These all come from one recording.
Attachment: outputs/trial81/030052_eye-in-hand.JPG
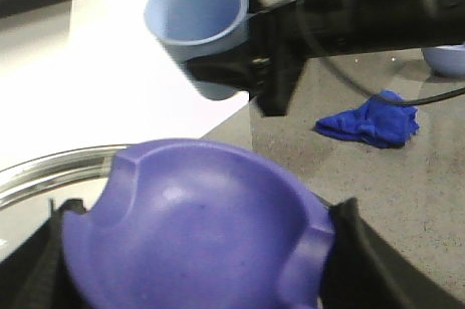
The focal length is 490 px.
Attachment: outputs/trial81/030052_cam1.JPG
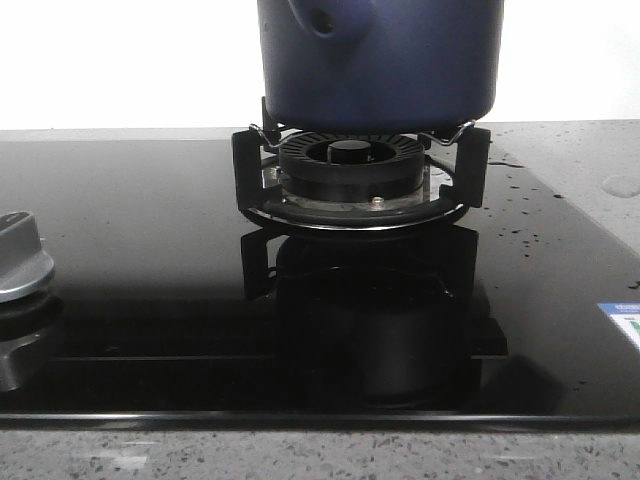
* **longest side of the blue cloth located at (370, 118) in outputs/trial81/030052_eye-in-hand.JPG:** 5 inches
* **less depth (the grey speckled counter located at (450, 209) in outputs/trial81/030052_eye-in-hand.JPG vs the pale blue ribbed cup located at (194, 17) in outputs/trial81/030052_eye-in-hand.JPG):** The pale blue ribbed cup
